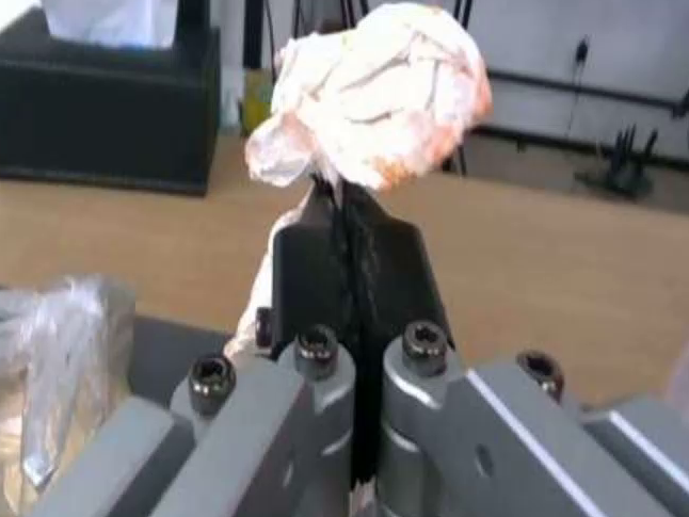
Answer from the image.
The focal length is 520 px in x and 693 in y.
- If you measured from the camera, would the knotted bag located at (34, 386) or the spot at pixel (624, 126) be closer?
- Going with the knotted bag located at (34, 386).
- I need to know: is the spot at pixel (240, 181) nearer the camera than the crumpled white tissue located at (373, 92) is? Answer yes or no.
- No
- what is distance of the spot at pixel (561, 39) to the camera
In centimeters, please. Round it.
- 294 centimeters, roughly.
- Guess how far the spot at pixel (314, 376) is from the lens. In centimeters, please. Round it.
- I'd say 9 centimeters.
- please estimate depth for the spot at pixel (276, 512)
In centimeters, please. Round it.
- 7 centimeters or so.
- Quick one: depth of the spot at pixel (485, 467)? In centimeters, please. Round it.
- It's roughly 8 centimeters from the lens.
